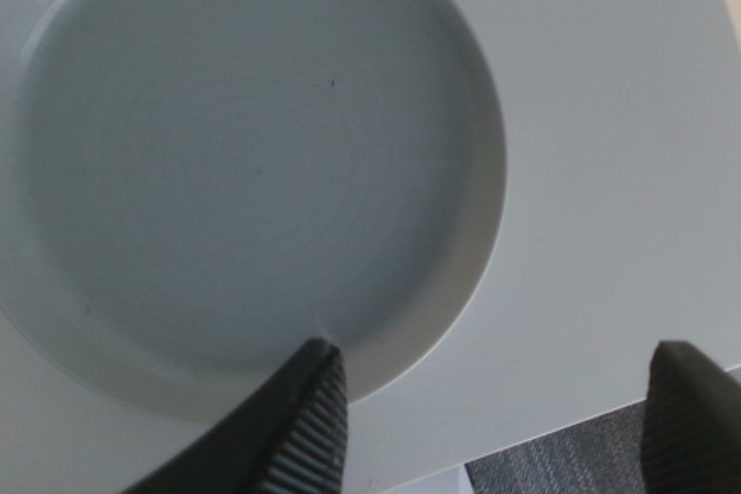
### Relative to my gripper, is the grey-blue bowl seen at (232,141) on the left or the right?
Left, judging by the image.

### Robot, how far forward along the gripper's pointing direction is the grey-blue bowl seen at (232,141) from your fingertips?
About 16.3 centimetres along the axis.

